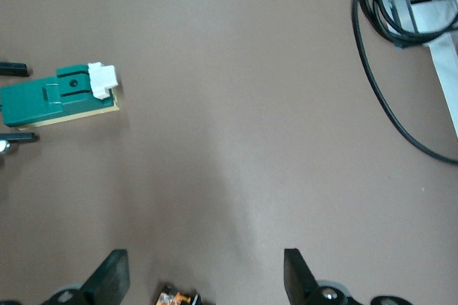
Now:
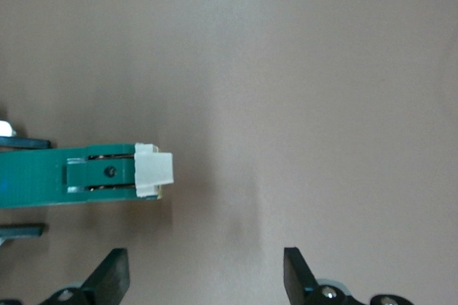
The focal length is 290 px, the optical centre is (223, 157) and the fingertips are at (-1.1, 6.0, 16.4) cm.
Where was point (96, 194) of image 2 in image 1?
[66, 99]
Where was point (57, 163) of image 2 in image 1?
[39, 88]
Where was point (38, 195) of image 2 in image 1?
[29, 111]
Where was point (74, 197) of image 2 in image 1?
[53, 108]
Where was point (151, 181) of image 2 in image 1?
[102, 85]
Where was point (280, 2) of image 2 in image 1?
out of view
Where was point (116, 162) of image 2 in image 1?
[76, 76]
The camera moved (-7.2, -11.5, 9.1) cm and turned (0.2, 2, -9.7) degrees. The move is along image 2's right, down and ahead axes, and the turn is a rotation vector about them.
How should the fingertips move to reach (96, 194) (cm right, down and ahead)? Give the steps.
Match in image 1: (66, 99)
Lens distortion: small
Without the rotation = (66, 99) rotated by (-0.2, -2, 9.7) degrees = (65, 72)
Parallax in y = 72 - 194 = -122 px
Pixels from centre = 72 - 157 = -85 px
Depth = (focal length * move down - pixels from centre * move ahead) / parallax = (290 * (-11.5) - (-85) * 9.1) / (-122) = (-3335 - (-773.5)) / (-122) = -2561.5 / (-122) = 21.0 cm
Right of the camera: about -9.4 cm
Down from the camera: about 2.7 cm
Offset = (right, down, depth) - fingertips = (-9.4, 2.7, 21.0) - (-1.1, 6.0, 16.4) = (-8.3, -3.3, 4.6) cm
Would the fingertips close on that exact spot? no
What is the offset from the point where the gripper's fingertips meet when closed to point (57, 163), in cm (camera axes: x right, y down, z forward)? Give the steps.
Match in image 1: (39, 88)
Lens distortion: small
Without the rotation = (39, 88) rotated by (-0.2, -2, 9.7) degrees = (39, 56)
Parallax in y = 56 - 163 = -107 px
Pixels from centre = 56 - 157 = -101 px
Depth = (focal length * move down - pixels from centre * move ahead) / parallax = (290 * (-11.5) - (-101) * 9.1) / (-107) = (-3335 - (-919.1)) / (-107) = -2415.9 / (-107) = 22.6 cm
Right of the camera: about -13.1 cm
Down from the camera: about 0.5 cm
Offset = (right, down, depth) - fingertips = (-13.1, 0.5, 22.6) - (-1.1, 6.0, 16.4) = (-12.0, -5.5, 6.2) cm
Would the fingertips close on that exact spot? no
